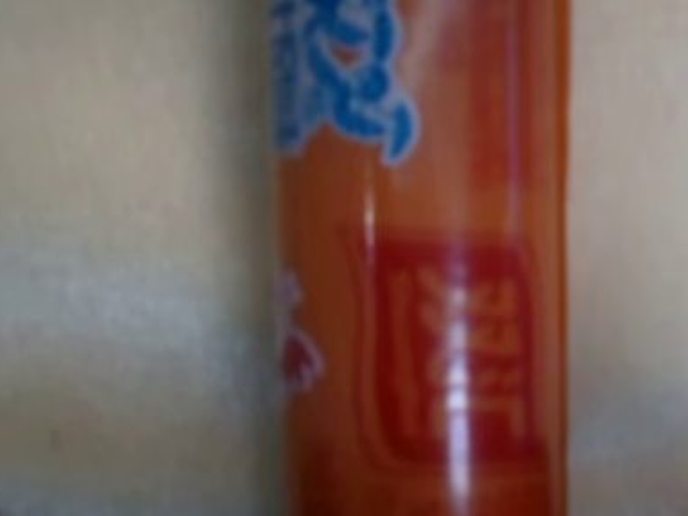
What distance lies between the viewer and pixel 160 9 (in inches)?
5.07

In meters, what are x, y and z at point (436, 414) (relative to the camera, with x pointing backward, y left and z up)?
(-0.100, -0.008, -0.014)

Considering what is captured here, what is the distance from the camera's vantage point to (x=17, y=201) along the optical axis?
129 millimetres

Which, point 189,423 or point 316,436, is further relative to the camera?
point 189,423

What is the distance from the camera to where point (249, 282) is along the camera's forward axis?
0.424 ft

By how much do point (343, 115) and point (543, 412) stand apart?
3.4cm

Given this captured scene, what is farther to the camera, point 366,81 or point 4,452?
point 4,452

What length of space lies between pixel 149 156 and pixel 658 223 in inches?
2.36

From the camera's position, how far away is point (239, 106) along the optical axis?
5.07 inches

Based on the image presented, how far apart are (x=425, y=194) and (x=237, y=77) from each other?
1.50 inches

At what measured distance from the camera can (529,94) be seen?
102 mm

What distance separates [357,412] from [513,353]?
1.6cm

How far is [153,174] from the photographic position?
129mm

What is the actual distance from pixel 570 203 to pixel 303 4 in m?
0.043

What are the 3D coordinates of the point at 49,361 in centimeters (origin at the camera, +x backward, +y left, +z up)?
(-12.9, 3.3, -1.2)

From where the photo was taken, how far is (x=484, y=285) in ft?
0.329

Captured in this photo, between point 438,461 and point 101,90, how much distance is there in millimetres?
59

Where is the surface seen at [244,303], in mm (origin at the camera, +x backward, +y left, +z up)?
(-129, 12, -5)

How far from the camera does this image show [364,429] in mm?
101

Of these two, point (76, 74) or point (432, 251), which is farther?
point (76, 74)

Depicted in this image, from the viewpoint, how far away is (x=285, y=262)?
0.106 m
